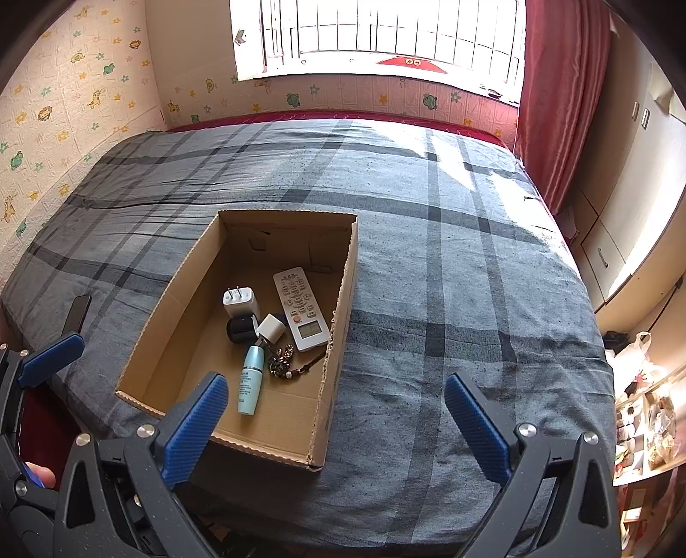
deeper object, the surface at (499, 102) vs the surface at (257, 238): the surface at (499, 102)
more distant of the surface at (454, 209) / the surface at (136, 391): the surface at (454, 209)
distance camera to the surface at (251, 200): 57 centimeters
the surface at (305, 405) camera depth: 30 centimeters
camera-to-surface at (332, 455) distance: 26 centimeters
